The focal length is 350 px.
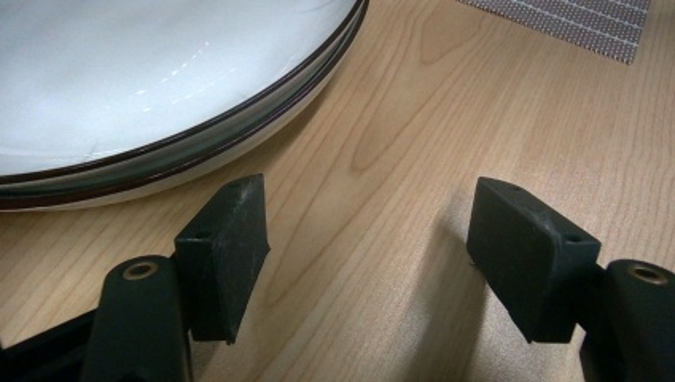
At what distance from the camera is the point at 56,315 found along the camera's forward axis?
9.5 cm

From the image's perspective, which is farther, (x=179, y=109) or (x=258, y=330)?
(x=179, y=109)

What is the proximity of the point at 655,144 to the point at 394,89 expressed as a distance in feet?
0.312

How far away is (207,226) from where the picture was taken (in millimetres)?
66

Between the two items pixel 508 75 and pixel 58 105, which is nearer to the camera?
pixel 58 105

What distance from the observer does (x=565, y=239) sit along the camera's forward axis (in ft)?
0.208

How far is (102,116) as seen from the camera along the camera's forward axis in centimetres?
11.3

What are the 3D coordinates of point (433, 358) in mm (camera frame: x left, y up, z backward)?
(-25, -44, -91)

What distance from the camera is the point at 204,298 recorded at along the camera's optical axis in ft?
0.212

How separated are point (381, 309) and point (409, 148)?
0.182 ft

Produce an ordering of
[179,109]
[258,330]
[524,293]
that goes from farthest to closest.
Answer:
[179,109] → [258,330] → [524,293]

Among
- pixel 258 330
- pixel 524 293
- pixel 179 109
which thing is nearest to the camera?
pixel 524 293

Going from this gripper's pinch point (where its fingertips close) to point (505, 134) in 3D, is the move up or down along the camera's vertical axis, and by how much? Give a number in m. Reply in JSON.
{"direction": "up", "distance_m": 0.028}

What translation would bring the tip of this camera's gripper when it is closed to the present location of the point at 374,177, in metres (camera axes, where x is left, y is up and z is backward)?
(-0.003, 0.012, -0.002)

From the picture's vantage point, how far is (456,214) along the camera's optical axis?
11.0 centimetres

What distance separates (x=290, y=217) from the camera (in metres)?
0.109

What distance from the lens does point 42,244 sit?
4.12 inches

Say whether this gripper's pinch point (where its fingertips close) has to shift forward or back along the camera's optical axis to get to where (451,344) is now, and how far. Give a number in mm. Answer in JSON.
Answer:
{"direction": "back", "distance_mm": 21}

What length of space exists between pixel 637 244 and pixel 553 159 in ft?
0.116

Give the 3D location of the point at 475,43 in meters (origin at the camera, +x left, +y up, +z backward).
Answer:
(-0.058, 0.063, -0.145)

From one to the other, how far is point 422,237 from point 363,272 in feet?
0.070

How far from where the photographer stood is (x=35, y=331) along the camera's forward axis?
93 millimetres

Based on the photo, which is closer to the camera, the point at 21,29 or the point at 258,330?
the point at 258,330

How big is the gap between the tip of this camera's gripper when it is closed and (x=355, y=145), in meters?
0.025

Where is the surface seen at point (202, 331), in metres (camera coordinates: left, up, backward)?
(0.026, -0.027, -0.067)

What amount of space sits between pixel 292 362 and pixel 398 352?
0.093 ft

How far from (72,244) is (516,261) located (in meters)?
0.123
